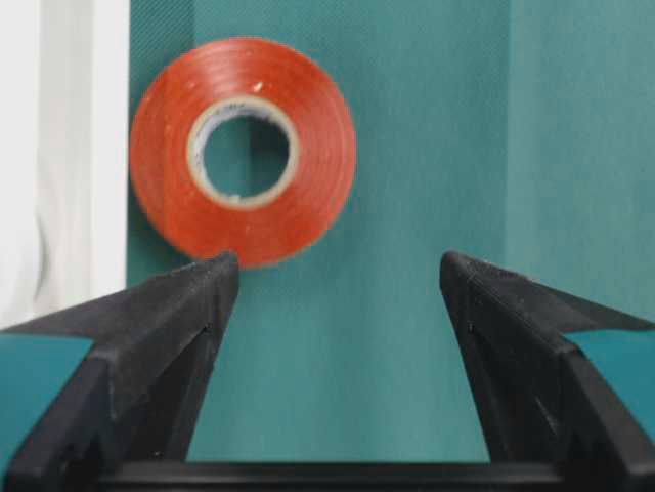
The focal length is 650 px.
What's the camera's distance to point (256,190), in centimeters? Answer: 23.2 cm
What's the distance from my viewpoint to point (581,325), in centimeters? Answer: 10.5 cm
Tell me by how much point (348,349) is farther from the camera than point (539,362). (Unit: centimeters) Answer: 13.2 cm
What is the distance between the camera and point (332,385), in centimeters? Answer: 23.1 cm
Give me the range from the camera to point (570,176). (Unit: centimeters) Answer: 23.7 cm
